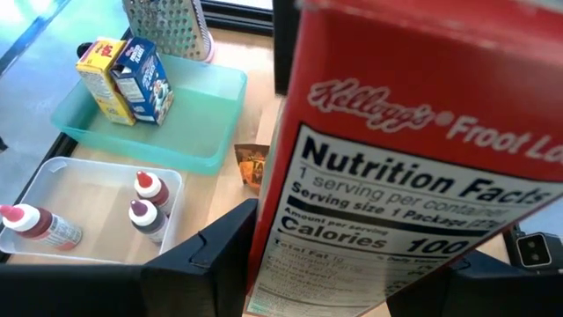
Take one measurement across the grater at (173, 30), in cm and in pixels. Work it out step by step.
Real size ≈ 13.5 cm
Opposite edges: (131, 30), (208, 30)
Size in the image = 208 - 131 = 77 px
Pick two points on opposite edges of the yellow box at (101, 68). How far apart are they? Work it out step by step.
Real size ≈ 12.4 cm
Opposite edges: (98, 39), (108, 118)
Size in the image = √((108 - 98)² + (118 - 39)²) = 80 px
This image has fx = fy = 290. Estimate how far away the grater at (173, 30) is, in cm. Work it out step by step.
Distance = focal length × real size / size in the image = 290 × 13.5 / 77 = 50.8 cm
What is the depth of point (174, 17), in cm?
49.8
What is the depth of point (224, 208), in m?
0.436
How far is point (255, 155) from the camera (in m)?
0.366
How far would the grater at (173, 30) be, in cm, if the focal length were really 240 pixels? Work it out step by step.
Distance = focal length × real size / size in the image = 240 × 13.5 / 77 = 42.1 cm
